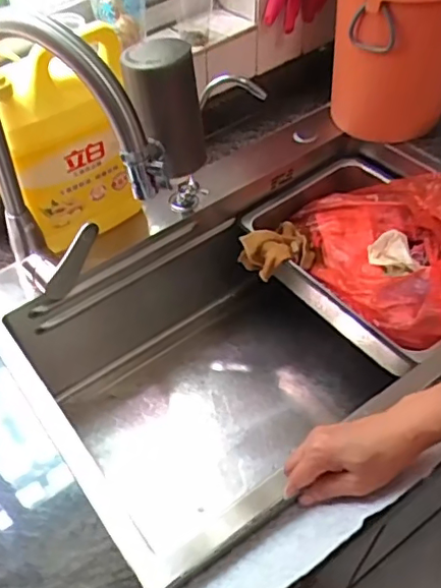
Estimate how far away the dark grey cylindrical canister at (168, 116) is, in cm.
50.1
